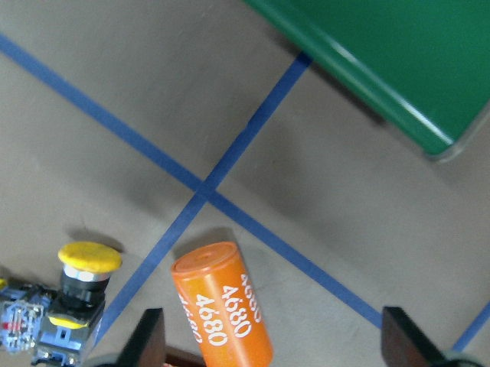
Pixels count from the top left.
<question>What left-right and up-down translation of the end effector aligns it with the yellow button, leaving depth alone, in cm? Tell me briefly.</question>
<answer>The move is 10.9 centimetres to the left and 0.3 centimetres up.</answer>
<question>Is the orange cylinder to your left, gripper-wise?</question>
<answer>Yes.</answer>
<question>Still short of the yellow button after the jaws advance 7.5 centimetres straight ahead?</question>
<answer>No.</answer>
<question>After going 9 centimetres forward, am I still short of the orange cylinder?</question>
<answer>No.</answer>
